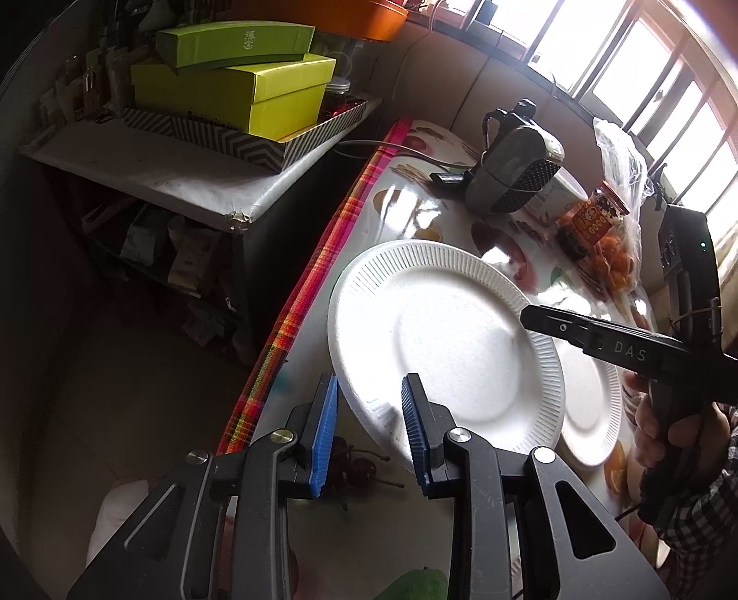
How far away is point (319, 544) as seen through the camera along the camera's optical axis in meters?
0.12

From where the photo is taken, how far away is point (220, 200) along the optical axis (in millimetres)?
220

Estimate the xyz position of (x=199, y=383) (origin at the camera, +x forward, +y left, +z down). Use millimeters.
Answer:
(670, 466, 205)

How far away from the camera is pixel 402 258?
180 mm

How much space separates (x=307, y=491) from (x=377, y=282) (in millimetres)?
122

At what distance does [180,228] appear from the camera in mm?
418

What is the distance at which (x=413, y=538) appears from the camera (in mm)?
131

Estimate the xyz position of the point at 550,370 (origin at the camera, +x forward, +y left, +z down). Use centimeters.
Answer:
(17.3, -13.4, 4.4)

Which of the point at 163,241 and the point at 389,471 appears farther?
the point at 163,241

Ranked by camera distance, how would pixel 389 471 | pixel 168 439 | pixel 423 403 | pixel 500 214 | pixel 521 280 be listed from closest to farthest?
pixel 423 403 < pixel 389 471 < pixel 521 280 < pixel 500 214 < pixel 168 439

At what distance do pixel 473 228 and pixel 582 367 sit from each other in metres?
0.20

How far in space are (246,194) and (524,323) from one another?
0.26 metres

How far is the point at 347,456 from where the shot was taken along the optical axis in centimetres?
14.9

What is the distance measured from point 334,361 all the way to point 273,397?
5.7 cm

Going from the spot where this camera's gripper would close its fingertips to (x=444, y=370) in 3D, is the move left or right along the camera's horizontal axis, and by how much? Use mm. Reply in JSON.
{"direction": "right", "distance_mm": 46}

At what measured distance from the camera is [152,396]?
1.969 feet

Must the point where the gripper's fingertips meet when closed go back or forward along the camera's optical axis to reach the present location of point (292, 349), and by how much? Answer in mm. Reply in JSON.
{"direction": "forward", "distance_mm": 42}

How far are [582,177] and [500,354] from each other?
0.61 metres

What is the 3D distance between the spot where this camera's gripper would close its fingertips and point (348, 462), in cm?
5.7

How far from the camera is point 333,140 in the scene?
1.099 ft

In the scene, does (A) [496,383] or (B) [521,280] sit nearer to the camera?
(A) [496,383]

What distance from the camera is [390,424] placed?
11.9 centimetres

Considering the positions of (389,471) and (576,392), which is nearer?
(389,471)

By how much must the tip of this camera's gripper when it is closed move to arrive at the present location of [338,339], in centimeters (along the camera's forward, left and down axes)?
(-0.1, 1.3, -2.1)

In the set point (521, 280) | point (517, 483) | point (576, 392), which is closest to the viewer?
point (517, 483)

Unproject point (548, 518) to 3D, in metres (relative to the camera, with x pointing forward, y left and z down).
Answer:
(0.041, -0.041, 0.047)

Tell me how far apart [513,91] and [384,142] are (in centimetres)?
36.3
